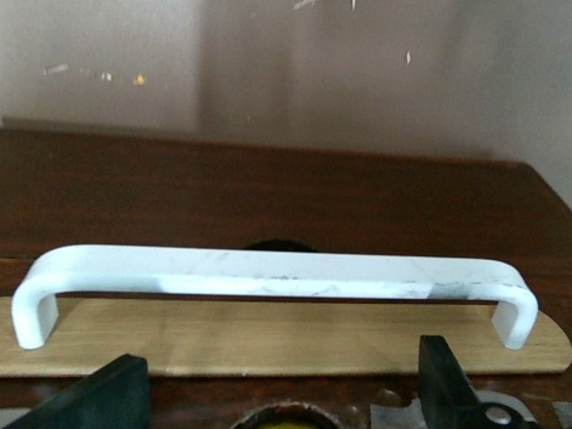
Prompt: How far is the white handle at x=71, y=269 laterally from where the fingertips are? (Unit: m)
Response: 0.059 m left or so.

